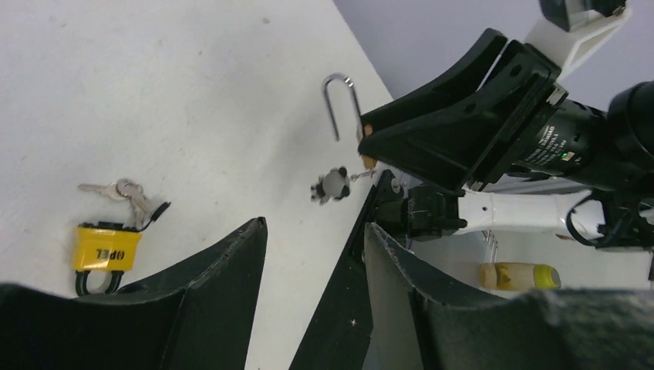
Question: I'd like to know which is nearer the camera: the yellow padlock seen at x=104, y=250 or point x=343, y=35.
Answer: The yellow padlock seen at x=104, y=250.

